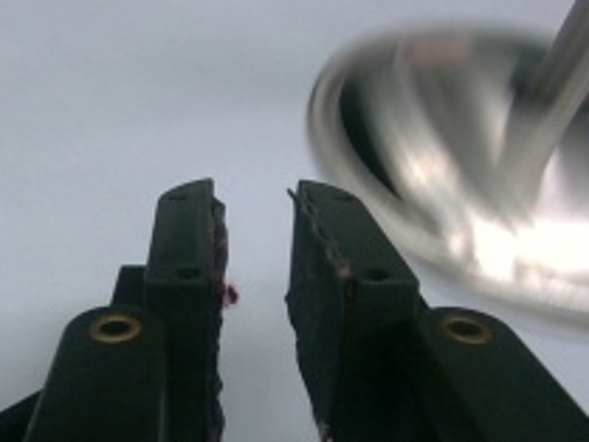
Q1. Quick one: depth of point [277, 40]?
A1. 24.5 cm

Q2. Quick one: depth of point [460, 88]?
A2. 22.9 cm

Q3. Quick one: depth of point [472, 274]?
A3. 17.4 cm

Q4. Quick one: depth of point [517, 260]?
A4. 18.0 cm

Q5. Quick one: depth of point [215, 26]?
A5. 24.5 cm

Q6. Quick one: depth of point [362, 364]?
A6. 8.2 cm

